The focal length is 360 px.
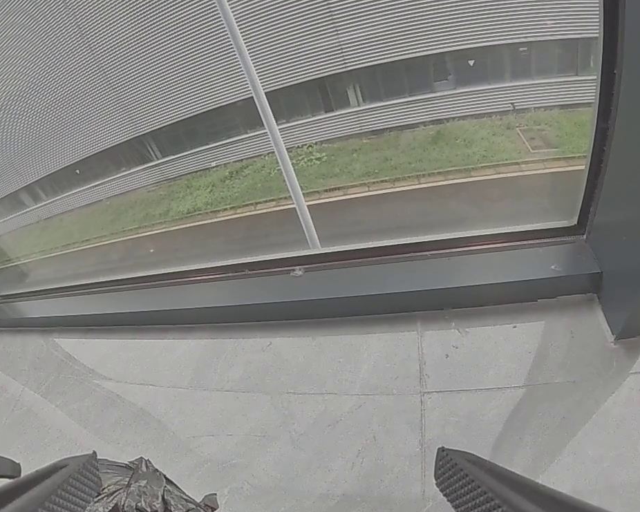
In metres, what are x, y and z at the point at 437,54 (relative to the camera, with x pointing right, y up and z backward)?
(0.129, 0.212, -0.353)

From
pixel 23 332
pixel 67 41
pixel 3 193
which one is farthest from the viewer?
pixel 23 332

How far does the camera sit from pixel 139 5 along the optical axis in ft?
1.049

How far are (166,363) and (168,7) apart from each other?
504 millimetres

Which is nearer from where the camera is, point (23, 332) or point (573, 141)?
point (573, 141)

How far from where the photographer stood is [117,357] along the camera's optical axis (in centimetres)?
56.3

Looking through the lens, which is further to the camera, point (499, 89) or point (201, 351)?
point (201, 351)

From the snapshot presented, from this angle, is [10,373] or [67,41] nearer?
[67,41]

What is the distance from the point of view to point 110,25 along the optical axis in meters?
0.333

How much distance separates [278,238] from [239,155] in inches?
5.74

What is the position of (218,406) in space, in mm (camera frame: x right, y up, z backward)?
(-138, -210, -459)

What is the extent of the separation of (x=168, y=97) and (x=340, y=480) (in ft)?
1.631

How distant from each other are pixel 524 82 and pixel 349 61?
197mm

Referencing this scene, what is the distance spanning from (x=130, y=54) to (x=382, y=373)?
19.74 inches

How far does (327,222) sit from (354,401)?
248 millimetres

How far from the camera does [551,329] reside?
1.385ft

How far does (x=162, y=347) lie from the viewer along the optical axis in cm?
55.7

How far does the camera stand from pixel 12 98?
1.264 ft

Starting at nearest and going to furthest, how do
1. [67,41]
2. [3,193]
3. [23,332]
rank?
1. [67,41]
2. [3,193]
3. [23,332]

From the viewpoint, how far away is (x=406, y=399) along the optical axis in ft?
1.347

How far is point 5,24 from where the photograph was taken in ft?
1.016

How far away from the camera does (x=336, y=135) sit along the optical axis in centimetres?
42.8

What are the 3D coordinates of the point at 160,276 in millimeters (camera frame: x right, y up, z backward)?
(-293, -37, -616)
